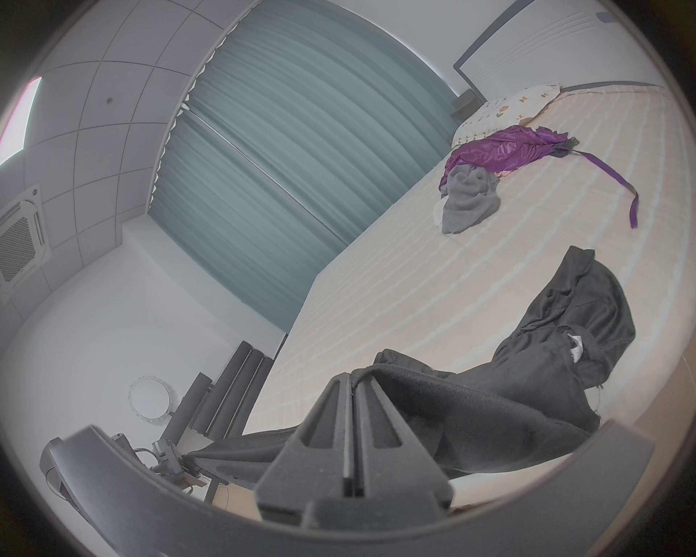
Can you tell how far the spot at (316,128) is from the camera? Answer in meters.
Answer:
1.31
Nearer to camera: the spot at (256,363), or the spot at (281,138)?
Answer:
spot at (281,138)
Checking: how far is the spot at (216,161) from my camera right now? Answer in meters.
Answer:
1.48
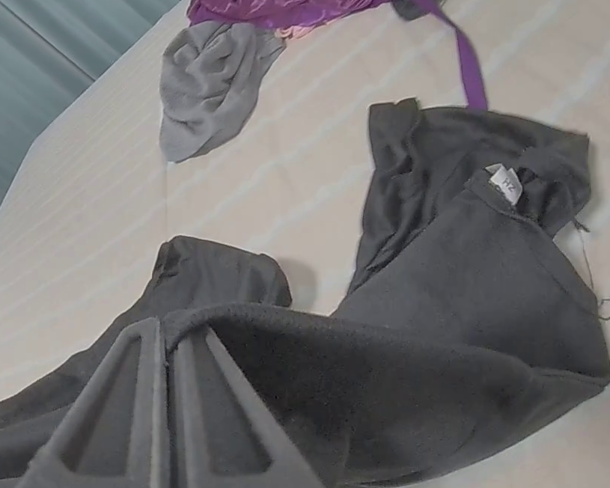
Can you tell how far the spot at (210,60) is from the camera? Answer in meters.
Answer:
0.46
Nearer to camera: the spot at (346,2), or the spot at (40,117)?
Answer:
spot at (346,2)
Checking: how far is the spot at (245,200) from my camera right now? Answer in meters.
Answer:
0.41
